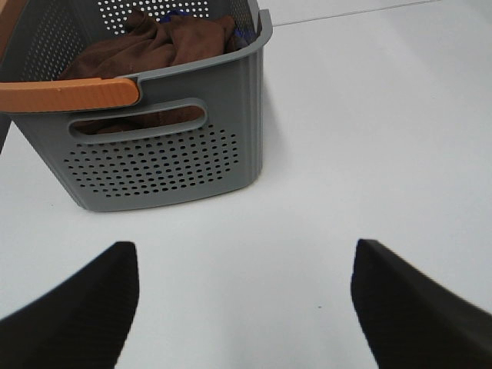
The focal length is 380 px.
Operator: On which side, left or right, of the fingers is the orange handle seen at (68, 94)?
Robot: left
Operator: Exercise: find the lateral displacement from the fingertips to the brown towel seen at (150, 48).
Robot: left by 11.5 centimeters
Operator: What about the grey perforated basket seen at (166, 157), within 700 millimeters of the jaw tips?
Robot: yes
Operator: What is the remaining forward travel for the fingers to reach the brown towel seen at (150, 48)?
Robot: approximately 41.1 centimeters
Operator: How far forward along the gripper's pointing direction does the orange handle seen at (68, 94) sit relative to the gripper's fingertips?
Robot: approximately 20.5 centimeters
